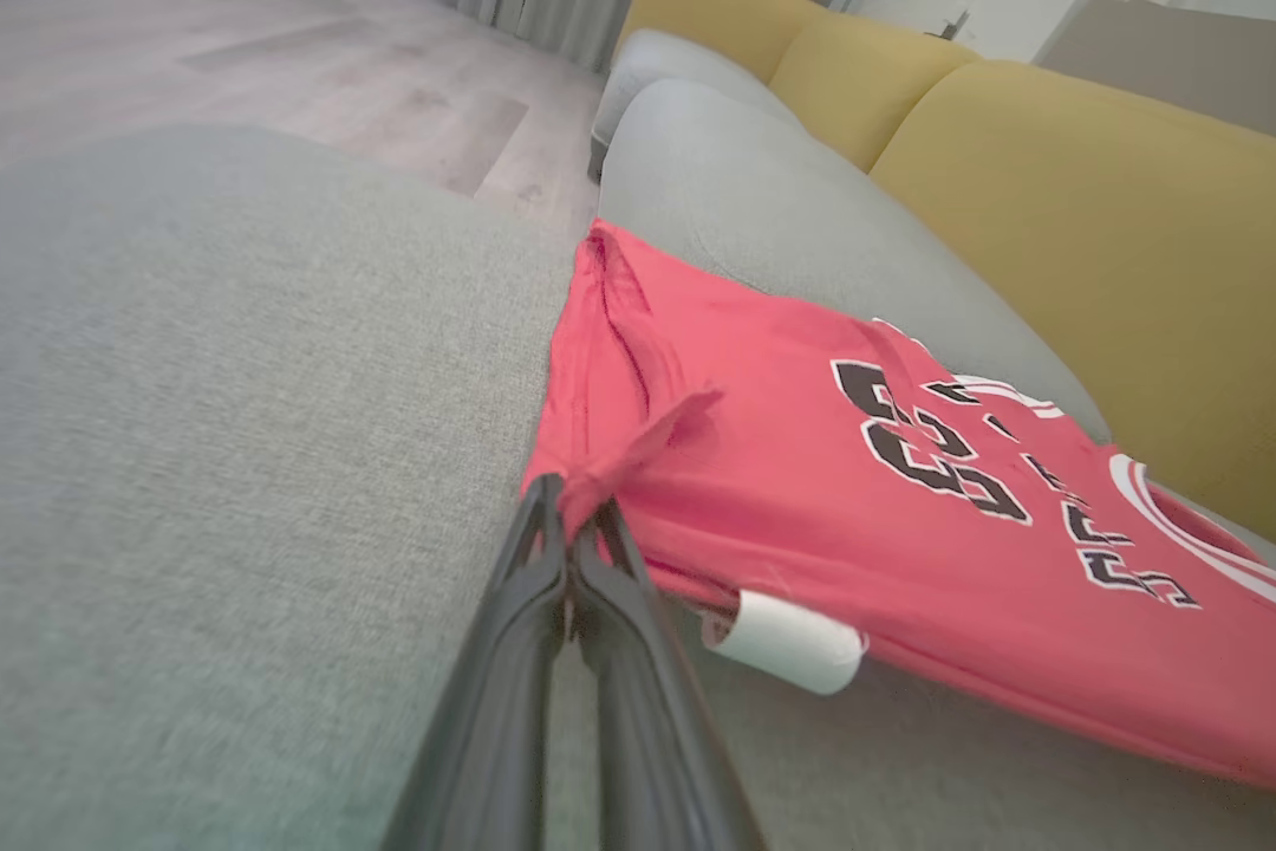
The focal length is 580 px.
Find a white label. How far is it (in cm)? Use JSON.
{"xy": [786, 643], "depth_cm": 11.2}
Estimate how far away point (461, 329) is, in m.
0.218
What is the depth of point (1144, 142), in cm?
76.1
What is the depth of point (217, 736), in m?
0.105
